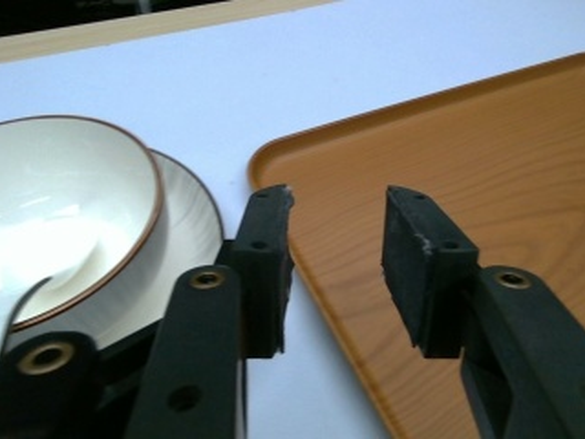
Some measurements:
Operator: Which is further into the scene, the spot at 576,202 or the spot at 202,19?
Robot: The spot at 202,19 lies farther out.
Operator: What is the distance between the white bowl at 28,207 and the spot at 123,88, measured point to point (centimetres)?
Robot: Somewhere around 16.0 cm.
